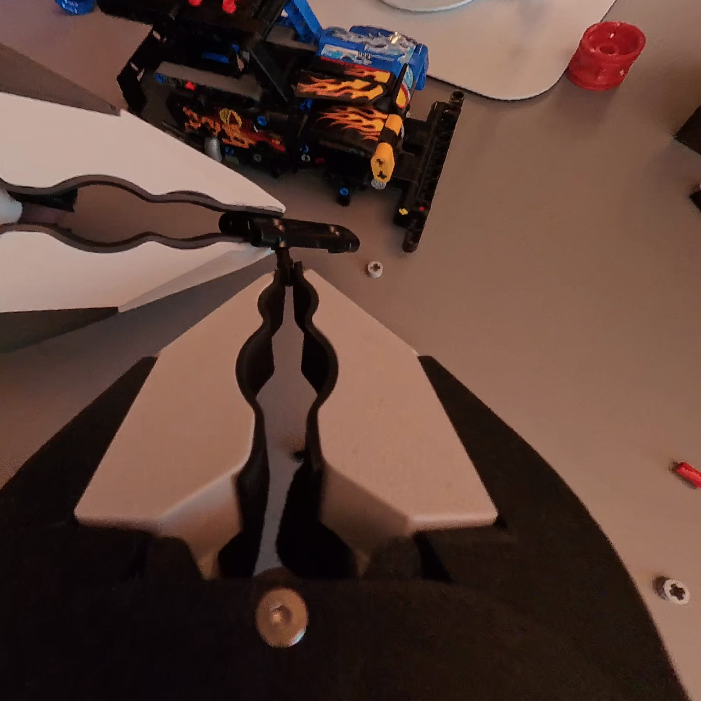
Prompt: What's the camera's distance to the point at (422, 162) in centimeters? Format: JSON
Response: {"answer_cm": 22.2}

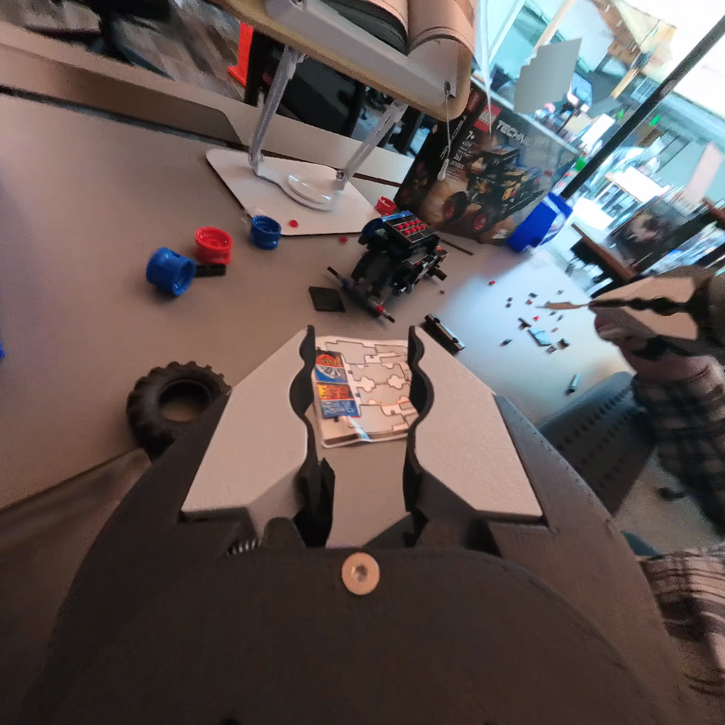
Prompt: What's the camera's distance to the point at (184, 483) in centimeters? Format: JSON
Response: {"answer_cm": 6.7}

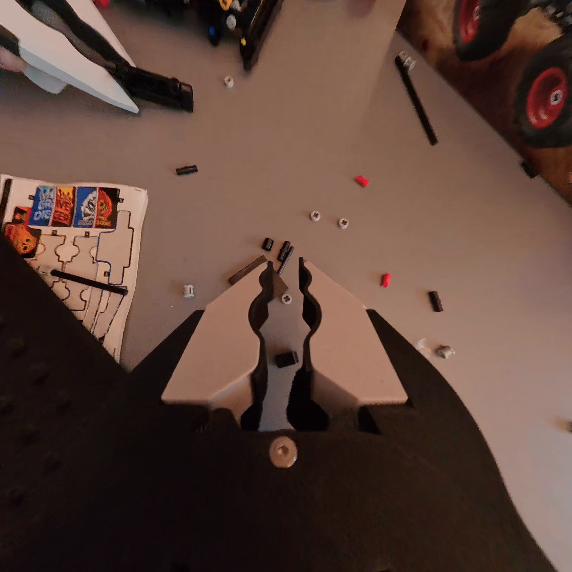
Prompt: What's the camera's distance to the point at (382, 173) in centimeters? Format: JSON
Response: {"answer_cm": 20.3}

